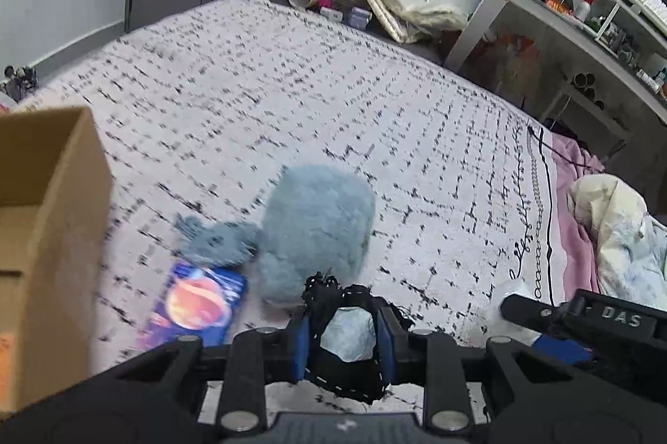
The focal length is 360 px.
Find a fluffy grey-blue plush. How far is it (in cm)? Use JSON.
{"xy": [320, 210], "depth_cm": 20.4}
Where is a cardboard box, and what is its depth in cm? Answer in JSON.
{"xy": [52, 232], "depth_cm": 13.5}
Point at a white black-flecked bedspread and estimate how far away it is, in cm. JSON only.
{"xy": [227, 92], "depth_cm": 37.7}
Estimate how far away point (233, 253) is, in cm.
23.1
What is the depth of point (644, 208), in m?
0.425
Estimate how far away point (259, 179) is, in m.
0.310
